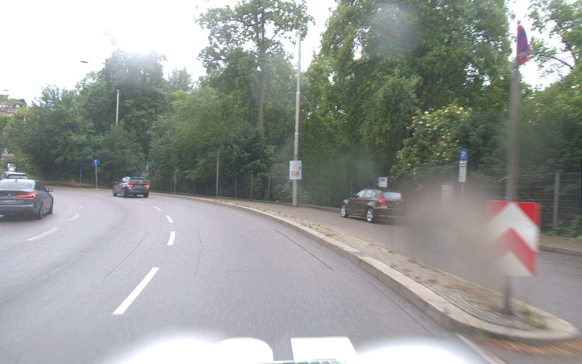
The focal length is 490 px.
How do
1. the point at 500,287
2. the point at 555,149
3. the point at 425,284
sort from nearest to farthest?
the point at 425,284 → the point at 500,287 → the point at 555,149

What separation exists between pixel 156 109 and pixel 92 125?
8.10 metres

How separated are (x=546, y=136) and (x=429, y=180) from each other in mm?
6374

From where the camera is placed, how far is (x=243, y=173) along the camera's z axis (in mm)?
41870

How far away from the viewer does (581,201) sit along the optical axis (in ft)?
55.9

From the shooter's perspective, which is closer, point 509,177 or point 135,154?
point 509,177

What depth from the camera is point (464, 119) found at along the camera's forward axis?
2292cm

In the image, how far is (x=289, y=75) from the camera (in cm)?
5184

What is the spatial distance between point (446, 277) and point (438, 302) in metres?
1.60

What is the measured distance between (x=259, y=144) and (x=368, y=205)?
2151cm

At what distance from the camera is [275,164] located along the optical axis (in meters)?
43.4

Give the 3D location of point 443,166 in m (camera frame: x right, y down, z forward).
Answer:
(6.59, -0.52, 21.79)

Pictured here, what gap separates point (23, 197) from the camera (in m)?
16.7

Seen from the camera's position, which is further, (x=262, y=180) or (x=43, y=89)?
(x=43, y=89)

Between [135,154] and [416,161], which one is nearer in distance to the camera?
[416,161]

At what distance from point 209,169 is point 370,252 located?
37127 millimetres

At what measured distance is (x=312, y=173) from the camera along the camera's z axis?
128 ft

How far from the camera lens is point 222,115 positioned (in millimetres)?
47559

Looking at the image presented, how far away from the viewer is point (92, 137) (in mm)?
62988

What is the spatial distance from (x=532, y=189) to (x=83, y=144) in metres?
54.1

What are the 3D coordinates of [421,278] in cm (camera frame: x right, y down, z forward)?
(179, 135, 696)

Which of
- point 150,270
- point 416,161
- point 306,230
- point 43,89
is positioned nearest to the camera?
point 150,270

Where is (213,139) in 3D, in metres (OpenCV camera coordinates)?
(-7.20, -3.29, 42.75)
